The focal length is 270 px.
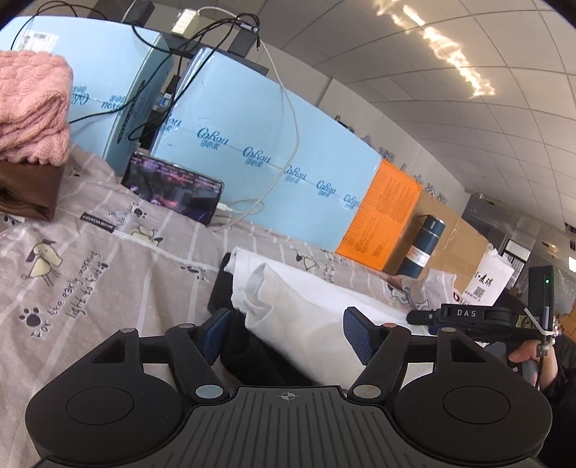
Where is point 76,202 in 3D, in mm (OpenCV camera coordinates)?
(-257, -55, 246)

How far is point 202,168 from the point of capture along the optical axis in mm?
419

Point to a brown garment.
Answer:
[29, 191]

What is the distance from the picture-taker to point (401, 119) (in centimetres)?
406.1

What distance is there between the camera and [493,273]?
34.79 inches

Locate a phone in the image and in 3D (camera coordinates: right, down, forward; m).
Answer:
(173,187), at (-0.178, -0.093, 0.380)

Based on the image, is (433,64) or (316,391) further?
(433,64)

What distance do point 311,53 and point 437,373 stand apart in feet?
13.88

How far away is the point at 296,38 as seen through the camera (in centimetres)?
286.7

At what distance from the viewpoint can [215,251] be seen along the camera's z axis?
34.0cm

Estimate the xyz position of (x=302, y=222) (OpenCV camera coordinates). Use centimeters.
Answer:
(2.8, -5.4, 57.3)

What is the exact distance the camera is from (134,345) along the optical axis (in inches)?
3.10

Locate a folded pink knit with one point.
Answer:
[32, 108]

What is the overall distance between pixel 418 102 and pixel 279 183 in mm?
3739

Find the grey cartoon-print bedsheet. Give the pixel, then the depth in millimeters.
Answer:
(108, 259), 206 millimeters

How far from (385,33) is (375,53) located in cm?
50.5

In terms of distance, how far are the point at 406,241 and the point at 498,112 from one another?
280.0 cm

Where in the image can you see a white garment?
(299, 310)

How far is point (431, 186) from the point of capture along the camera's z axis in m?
5.10

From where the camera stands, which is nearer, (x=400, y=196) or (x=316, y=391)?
(x=316, y=391)

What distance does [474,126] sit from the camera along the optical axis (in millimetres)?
2709

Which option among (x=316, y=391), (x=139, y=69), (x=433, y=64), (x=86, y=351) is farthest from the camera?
(x=433, y=64)
